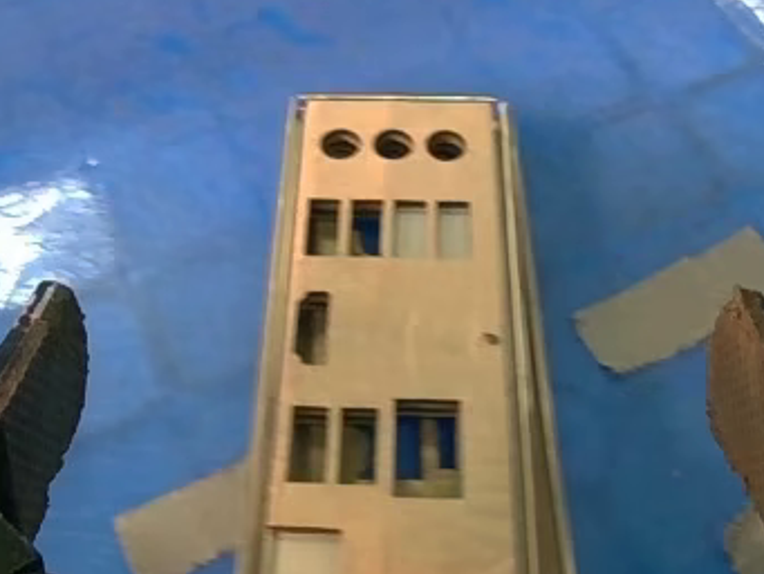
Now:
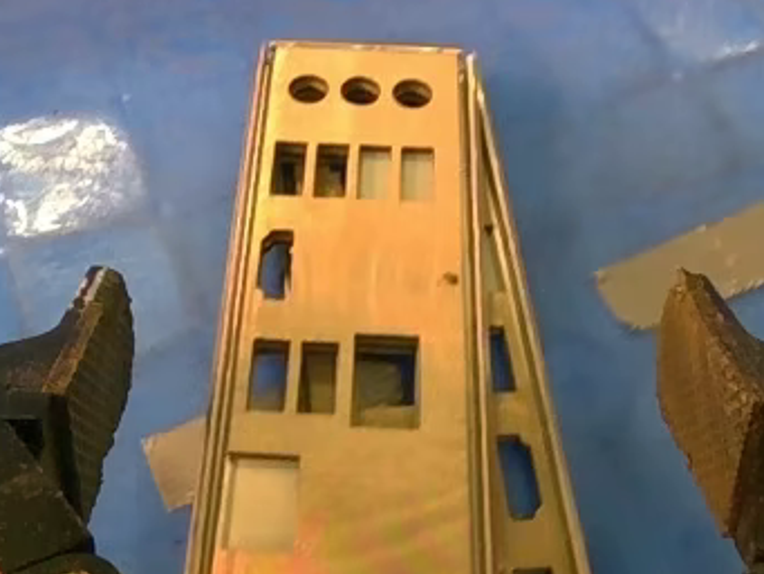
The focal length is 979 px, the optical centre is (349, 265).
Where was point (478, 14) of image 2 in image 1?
[448, 51]
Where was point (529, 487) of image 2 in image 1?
hidden
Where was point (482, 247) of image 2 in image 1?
moved
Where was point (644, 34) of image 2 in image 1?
[619, 60]
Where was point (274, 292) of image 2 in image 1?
moved
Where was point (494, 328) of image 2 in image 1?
moved
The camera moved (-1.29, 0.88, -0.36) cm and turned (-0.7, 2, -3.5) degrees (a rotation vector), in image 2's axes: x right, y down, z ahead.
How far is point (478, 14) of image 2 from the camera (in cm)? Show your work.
Match in image 1: (448, 51)
Lens distortion: small
With the camera's turn undone = (448, 51) rotated by (0.7, -2, 3.5) degrees = (427, 45)
Disparity in x = 427 - 478 = -51 px
Pixels from centre = 427 - 349 = 78 px
Depth = (focal length · move right - pixels from centre · move ahead) / disparity = (979 · (-1.29) - 78 · (-0.36)) / (-51) = (-1262.91 - (-28.08)) / (-51) = -1234.83 / (-51) = 24.2 cm
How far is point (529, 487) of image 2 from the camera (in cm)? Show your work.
Match in image 1: hidden, so can't triangulate
Estimated depth ≈ 16.9 cm
